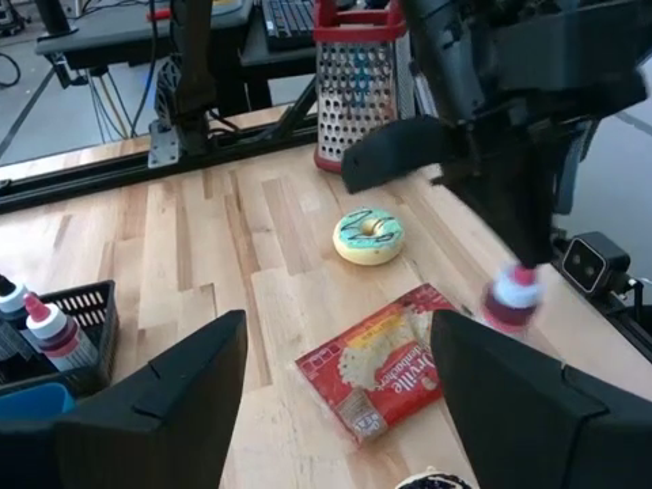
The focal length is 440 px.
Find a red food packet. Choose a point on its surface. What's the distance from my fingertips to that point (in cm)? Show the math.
Where the fingertips would meet: pixel (342, 326), depth ≈ 11.0 cm
Red food packet: pixel (386, 367), depth ≈ 38.5 cm
Forward = object depth − fingertip depth = 38.5 − 11.0 = 27.5 cm
Right of the fingertips ≈ 6.4 cm
Down from the fingertips ≈ 8.4 cm
Distance = √(forward² + right² + down²) = √(27.5² + 6.4² + 8.4²) = 29.5 cm
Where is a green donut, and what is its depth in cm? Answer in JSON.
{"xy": [368, 234], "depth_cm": 51.1}
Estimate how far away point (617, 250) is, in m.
0.41
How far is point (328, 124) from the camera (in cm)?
62.2
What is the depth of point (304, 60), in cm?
93.8
